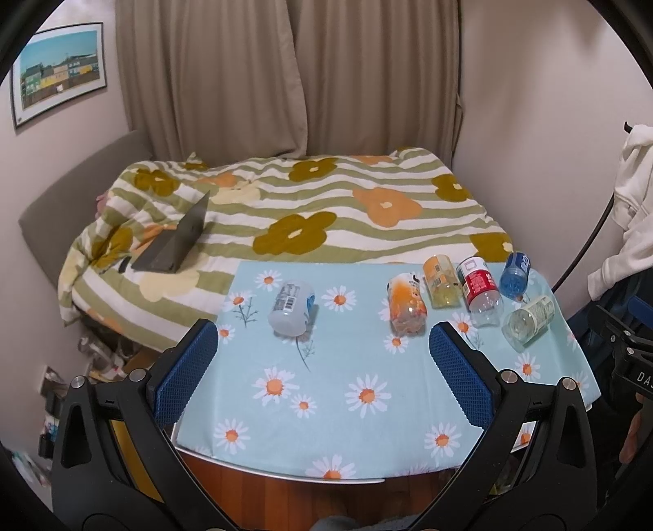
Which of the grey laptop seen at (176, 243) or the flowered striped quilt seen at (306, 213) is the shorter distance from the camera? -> the grey laptop
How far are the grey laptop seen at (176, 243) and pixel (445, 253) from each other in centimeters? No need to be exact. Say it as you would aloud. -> eighty-three centimetres
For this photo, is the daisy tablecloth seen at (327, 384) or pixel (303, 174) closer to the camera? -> the daisy tablecloth seen at (327, 384)
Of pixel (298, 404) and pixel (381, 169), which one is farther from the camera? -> pixel (381, 169)
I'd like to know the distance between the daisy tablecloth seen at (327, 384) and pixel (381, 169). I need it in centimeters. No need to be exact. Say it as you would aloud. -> one hundred twenty centimetres
